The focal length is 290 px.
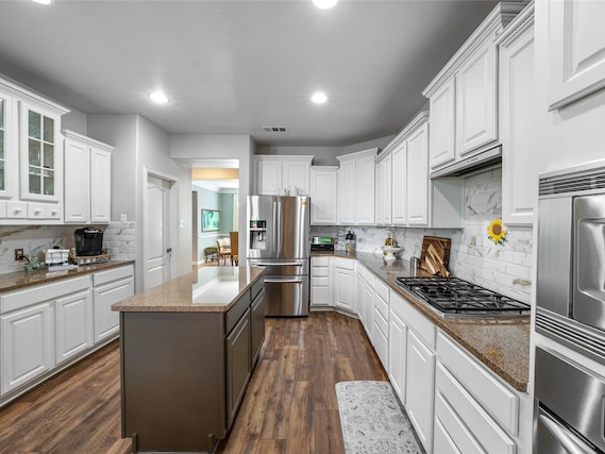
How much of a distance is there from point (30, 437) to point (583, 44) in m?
3.19

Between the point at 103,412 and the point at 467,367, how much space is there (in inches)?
94.9

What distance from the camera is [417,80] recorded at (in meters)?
2.67

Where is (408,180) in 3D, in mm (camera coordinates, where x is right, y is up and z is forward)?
(1033, 453, 2801)

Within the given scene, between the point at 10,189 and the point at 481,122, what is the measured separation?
3443 millimetres

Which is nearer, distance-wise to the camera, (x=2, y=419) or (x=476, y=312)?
(x=476, y=312)

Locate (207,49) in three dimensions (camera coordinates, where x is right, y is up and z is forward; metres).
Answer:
(-0.72, 1.37, 2.29)

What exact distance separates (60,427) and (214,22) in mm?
2864

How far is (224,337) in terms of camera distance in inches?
67.6

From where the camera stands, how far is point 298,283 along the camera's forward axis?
4.20 metres

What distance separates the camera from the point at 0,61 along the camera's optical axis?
8.28 feet

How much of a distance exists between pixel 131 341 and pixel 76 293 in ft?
4.98

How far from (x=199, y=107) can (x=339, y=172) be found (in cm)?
221

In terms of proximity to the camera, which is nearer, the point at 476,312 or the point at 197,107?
the point at 476,312

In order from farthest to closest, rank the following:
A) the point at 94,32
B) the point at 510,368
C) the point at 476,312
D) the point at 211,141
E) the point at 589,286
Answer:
the point at 211,141, the point at 94,32, the point at 476,312, the point at 510,368, the point at 589,286

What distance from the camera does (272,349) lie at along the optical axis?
312cm

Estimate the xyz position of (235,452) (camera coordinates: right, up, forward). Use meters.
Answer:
(-0.39, -1.32, 1.74)

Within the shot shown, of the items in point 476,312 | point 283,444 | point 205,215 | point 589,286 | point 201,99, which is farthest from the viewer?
point 205,215

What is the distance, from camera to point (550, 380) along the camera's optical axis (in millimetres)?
739

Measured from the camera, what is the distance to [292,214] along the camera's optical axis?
4.20 metres

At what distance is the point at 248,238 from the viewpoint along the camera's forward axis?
4268 millimetres

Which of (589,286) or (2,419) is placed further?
(2,419)

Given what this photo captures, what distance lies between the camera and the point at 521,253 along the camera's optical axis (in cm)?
165
